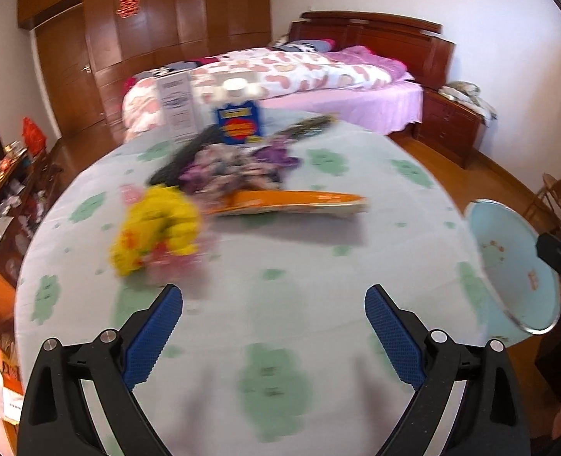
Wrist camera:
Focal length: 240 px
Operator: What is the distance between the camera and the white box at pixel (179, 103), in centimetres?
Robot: Roughly 28.3 cm.
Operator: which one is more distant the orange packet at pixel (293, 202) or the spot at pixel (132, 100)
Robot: The spot at pixel (132, 100).
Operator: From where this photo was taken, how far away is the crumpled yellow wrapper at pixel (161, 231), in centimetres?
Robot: Roughly 16.2 cm.
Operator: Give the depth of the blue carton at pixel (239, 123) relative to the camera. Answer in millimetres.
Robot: Roughly 327 mm.
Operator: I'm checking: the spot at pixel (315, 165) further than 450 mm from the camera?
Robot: No.
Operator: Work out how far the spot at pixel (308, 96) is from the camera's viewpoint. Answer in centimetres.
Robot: Roughly 100.1 cm.
